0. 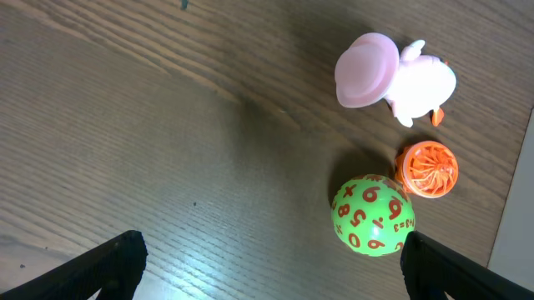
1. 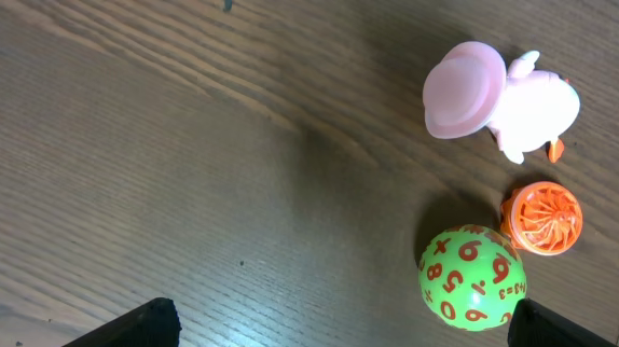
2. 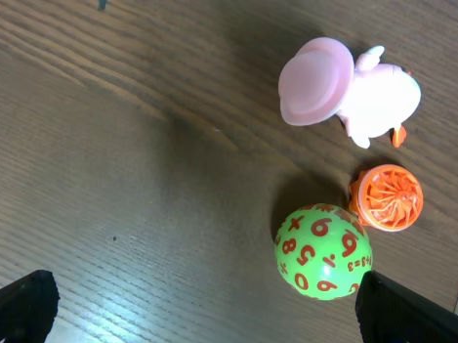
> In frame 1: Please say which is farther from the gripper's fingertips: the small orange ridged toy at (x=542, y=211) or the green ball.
small orange ridged toy
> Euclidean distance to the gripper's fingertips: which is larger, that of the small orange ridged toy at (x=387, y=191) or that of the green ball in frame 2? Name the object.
small orange ridged toy
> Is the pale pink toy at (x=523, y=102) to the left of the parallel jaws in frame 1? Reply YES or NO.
NO
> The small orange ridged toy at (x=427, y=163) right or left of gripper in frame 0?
right
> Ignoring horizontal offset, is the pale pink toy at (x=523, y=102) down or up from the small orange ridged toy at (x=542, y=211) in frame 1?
up
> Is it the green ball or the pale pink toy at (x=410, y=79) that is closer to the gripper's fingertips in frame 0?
green ball
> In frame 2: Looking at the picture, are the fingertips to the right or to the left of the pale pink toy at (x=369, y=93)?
left
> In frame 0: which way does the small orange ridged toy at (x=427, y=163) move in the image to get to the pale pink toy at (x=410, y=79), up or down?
up
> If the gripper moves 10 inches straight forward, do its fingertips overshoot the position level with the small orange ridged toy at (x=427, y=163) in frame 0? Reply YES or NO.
YES
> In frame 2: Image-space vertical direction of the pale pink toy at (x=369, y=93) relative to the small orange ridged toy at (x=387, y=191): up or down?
up
